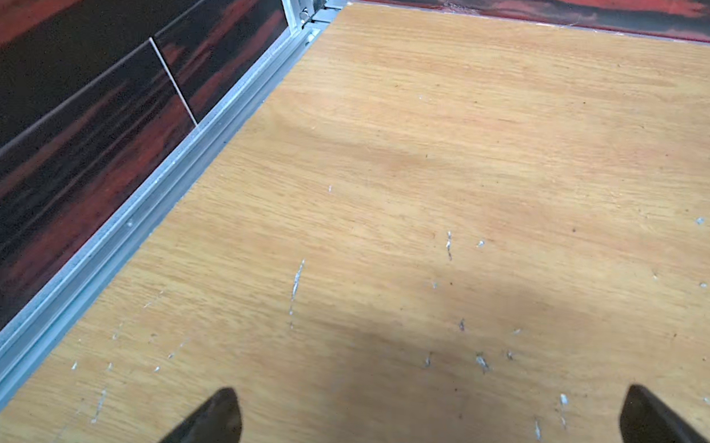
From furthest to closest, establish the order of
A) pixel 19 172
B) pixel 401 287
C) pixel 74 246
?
pixel 74 246 > pixel 19 172 > pixel 401 287

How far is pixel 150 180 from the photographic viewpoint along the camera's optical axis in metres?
0.324

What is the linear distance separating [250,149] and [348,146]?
73mm

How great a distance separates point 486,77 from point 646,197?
15.3 cm

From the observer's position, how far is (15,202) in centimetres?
26.6

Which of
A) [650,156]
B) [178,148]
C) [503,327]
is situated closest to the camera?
[503,327]

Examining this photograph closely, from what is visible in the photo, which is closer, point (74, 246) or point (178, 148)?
point (74, 246)

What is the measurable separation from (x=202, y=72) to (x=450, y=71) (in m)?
0.216

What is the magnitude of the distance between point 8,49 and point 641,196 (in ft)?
1.234

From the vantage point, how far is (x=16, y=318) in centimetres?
27.1

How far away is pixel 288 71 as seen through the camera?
0.350 metres

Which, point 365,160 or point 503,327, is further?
point 365,160

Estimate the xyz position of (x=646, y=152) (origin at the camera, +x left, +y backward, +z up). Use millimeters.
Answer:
(-199, -230, 43)

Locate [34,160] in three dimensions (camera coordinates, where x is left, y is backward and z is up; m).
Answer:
(0.191, -0.269, 0.037)

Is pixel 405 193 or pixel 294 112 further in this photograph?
pixel 294 112

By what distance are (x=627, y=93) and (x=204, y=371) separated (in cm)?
33.1

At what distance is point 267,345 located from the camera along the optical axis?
0.203m

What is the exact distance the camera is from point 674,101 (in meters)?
0.252

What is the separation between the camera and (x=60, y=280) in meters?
0.282

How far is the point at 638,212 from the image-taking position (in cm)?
20.5

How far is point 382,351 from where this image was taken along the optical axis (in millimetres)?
190

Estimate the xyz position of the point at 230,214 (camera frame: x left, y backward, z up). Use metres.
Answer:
(0.076, -0.260, 0.005)

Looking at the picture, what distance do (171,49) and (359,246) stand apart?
0.229 m
